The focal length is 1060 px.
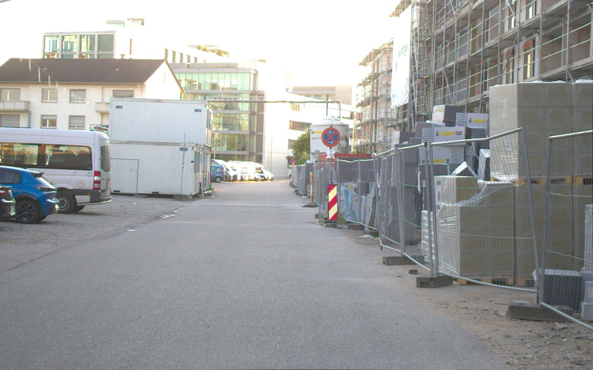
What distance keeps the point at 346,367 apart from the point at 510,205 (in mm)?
7076

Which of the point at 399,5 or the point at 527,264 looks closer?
the point at 527,264

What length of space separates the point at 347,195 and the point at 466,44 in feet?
56.2

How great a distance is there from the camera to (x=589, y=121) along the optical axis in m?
14.7

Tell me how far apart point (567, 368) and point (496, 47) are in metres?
35.3

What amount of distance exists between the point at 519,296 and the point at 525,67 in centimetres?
2939

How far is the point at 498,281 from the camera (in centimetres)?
1490

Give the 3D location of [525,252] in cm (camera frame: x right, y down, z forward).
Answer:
(326, 99, 1492)

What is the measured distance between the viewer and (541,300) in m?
13.3

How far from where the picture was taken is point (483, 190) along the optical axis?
49.3ft

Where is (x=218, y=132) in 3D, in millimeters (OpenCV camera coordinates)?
(-4936, -3135, 68614)

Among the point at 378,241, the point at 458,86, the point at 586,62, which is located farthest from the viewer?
the point at 458,86

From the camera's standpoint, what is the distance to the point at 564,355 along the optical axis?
9.15 metres

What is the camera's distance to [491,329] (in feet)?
35.2

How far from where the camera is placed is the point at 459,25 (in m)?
51.7

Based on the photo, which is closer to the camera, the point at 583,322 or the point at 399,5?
the point at 583,322

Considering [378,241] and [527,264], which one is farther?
[378,241]

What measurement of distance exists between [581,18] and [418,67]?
3136 cm

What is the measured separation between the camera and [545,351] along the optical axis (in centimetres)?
945

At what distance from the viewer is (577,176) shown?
1488 centimetres

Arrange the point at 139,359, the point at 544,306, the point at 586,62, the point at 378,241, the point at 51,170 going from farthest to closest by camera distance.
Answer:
the point at 586,62 → the point at 51,170 → the point at 378,241 → the point at 544,306 → the point at 139,359

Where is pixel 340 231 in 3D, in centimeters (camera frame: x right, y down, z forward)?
(119, 130, 2748)

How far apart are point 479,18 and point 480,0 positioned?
3.20 metres
